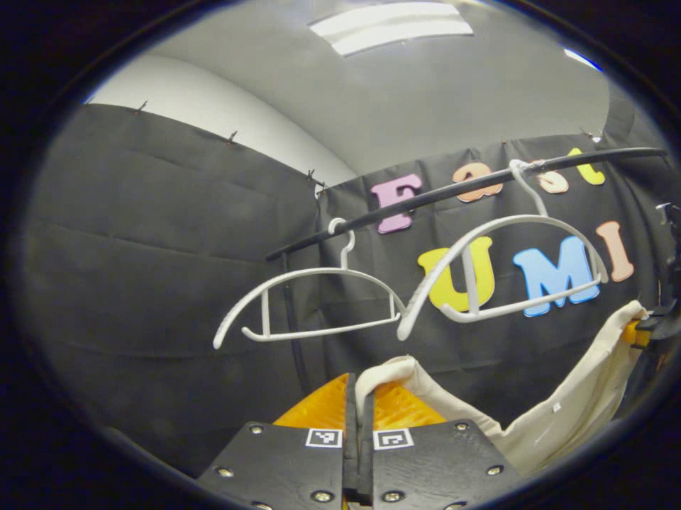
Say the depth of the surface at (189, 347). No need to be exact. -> 55 centimeters.
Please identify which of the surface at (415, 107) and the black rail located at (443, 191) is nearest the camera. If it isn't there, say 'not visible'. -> The black rail located at (443, 191).
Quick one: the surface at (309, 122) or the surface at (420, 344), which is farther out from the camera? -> The surface at (309, 122).
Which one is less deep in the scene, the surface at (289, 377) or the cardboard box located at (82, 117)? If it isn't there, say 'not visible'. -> not visible
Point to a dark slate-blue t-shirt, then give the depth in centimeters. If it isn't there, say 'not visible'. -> not visible
